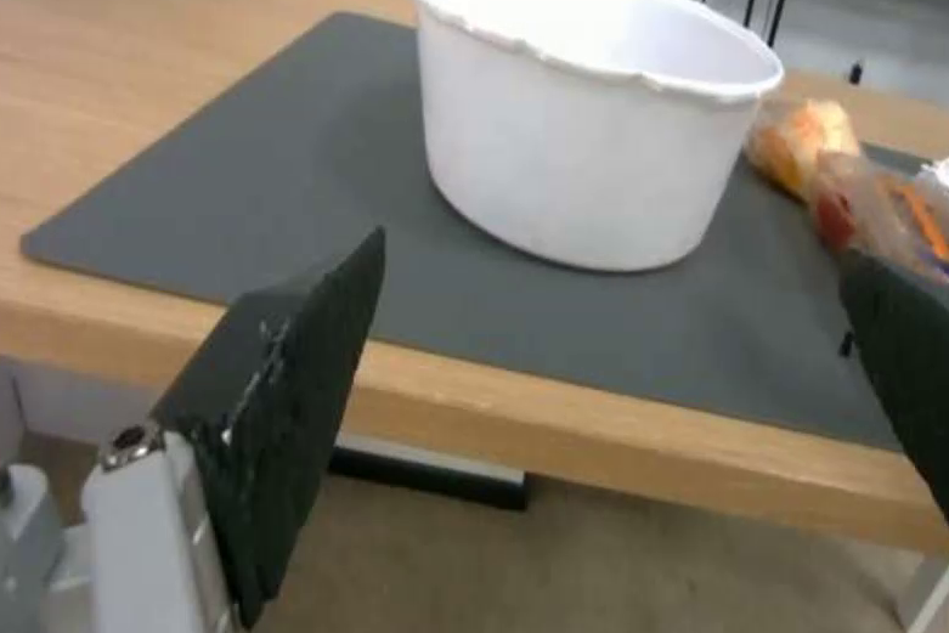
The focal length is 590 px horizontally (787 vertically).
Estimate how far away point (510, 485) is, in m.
1.240
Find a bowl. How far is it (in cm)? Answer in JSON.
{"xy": [589, 118], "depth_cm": 29.0}
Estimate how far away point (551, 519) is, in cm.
125.6
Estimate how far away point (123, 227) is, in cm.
28.5
